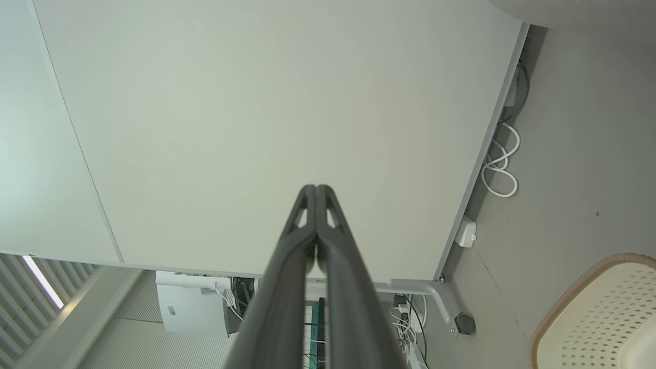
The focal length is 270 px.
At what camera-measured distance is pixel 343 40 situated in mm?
601

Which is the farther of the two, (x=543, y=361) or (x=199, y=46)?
(x=199, y=46)

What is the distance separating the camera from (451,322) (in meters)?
0.88

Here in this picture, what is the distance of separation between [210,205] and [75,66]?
0.49 m

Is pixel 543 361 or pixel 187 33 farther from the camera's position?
pixel 187 33

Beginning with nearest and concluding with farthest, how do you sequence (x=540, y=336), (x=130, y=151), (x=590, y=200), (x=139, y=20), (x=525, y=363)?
(x=540, y=336), (x=590, y=200), (x=139, y=20), (x=525, y=363), (x=130, y=151)

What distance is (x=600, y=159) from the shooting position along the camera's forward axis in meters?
0.48

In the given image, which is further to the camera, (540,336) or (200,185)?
(200,185)

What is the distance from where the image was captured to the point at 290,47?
1.989ft

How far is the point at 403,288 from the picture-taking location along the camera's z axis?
0.99 m

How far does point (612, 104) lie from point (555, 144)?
13.7 centimetres

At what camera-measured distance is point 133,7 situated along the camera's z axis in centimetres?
55.5

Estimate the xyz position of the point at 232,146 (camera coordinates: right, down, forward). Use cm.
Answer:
(-26.6, -10.6, 72.9)

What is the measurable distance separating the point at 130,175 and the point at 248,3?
0.60 metres

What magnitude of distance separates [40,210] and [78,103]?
485mm

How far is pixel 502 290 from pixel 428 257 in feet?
0.81

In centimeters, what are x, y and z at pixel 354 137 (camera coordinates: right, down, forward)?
(7.0, -12.7, 71.9)

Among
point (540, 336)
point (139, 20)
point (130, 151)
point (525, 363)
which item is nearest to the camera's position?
point (540, 336)

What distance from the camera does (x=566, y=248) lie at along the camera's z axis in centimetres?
55.0

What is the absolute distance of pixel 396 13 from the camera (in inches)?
22.65

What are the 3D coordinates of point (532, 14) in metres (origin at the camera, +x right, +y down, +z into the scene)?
(0.250, -0.208, 0.319)

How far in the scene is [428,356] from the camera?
1188 mm

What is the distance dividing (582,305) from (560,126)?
0.38 metres
